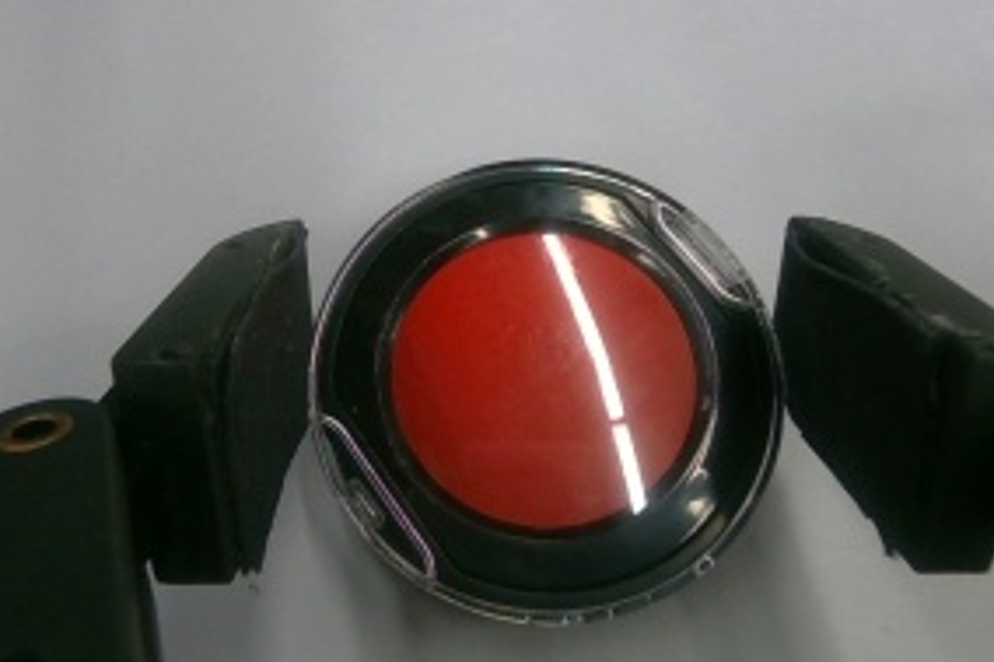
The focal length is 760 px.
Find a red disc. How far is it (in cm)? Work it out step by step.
Pixel: (544, 359)
Endpoints: (393, 381), (694, 381)
Size in pixels = 694 − 393 = 301 px
Actual size ≈ 3.5 cm
Distance = focal length × actual size ÷ size in pixels = 760 × 3.5 ÷ 301 = 8.8 cm
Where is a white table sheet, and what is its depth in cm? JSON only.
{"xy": [883, 50], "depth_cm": 14.2}
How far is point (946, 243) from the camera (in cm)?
12.5
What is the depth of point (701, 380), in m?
0.09
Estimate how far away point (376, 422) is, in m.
0.09
